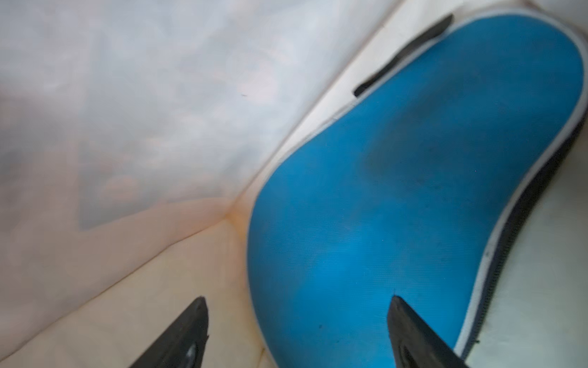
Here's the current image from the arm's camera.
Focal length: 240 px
Let me check the distance from the teal cover at column 414, row 191 to the spot at pixel column 465, row 248. Measure in cm. Reply in plain English. Somewhere around 5 centimetres.
depth from camera for the teal cover at column 414, row 191
Measure in cm. Reply in plain English. Roughly 19 centimetres from the viewpoint.
is the spot at pixel column 465, row 30 nearer to camera compared to the spot at pixel column 304, row 224 yes
need distance the spot at pixel column 510, row 92 to the spot at pixel column 465, row 30
Measure in cm. Reply in plain English. Around 6 centimetres, point to point.
the depth at the spot at pixel column 497, row 168, in cm? Reply in plain English. 16 centimetres.
